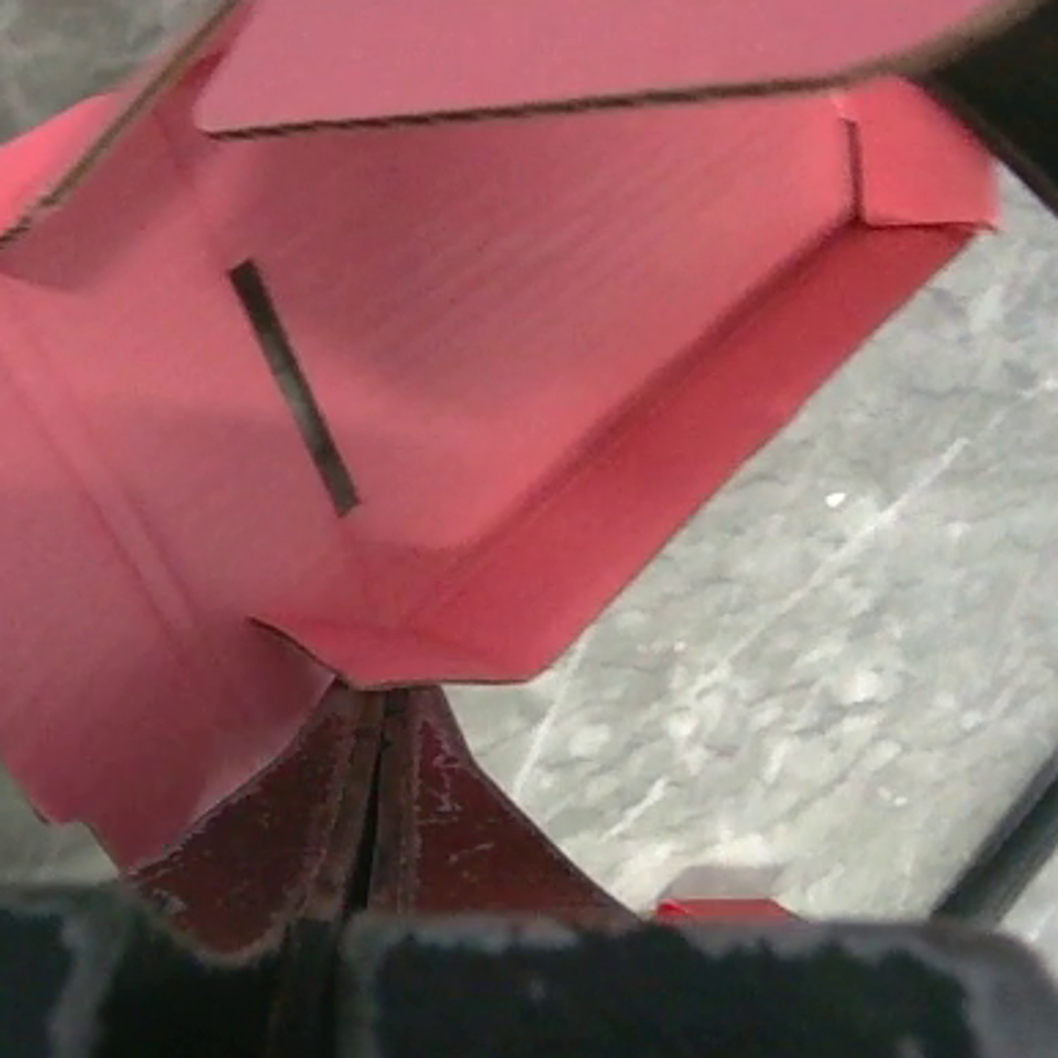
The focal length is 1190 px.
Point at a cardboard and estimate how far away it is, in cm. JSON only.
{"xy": [563, 289], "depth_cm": 17.4}
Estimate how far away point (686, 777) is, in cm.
23.6
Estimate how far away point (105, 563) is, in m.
0.140
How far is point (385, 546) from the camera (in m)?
0.166
